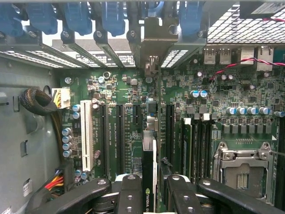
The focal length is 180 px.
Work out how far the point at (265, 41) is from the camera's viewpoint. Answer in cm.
roughly 17.2 centimetres

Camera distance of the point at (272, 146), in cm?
roughly 22.1 centimetres

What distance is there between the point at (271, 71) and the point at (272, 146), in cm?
roughly 9.3 centimetres

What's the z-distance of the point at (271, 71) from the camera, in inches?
roughly 8.4 inches

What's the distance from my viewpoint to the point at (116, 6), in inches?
roughly 3.5 inches

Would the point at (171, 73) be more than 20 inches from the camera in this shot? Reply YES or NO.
NO

